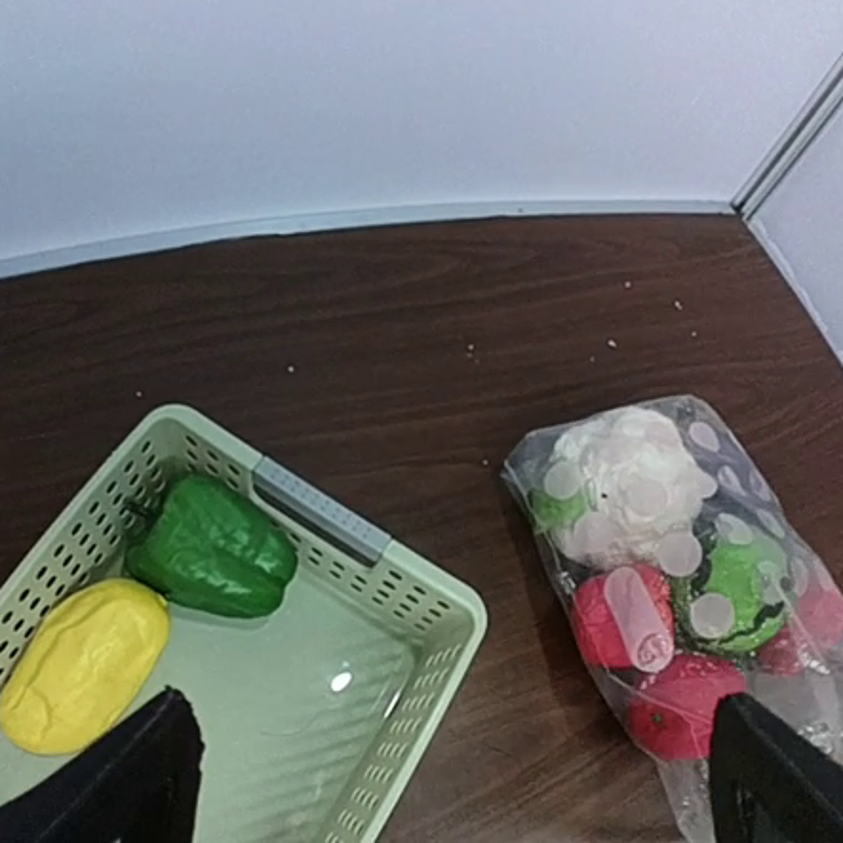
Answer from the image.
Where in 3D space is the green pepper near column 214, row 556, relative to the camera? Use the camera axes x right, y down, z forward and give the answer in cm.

(-12.0, 7.7, 30.7)

